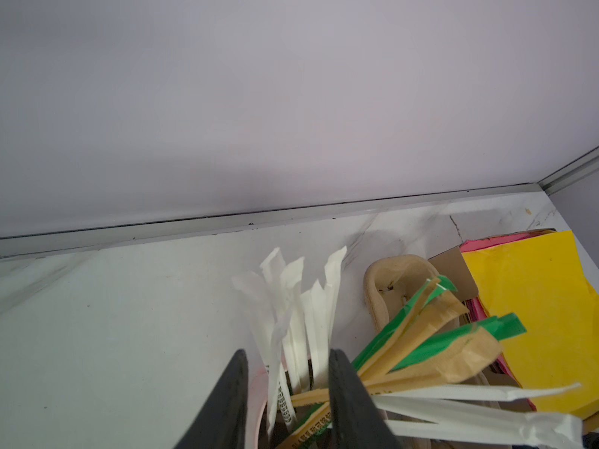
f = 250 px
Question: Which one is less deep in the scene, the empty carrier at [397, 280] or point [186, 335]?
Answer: Point [186, 335]

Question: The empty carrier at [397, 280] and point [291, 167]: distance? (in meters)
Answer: 0.191 meters

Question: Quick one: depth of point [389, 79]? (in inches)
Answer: 8.9 inches

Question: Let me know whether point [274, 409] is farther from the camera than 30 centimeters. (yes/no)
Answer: No

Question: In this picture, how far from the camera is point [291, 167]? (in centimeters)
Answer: 30.2 centimeters

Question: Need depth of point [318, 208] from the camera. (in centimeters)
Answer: 39.4 centimeters

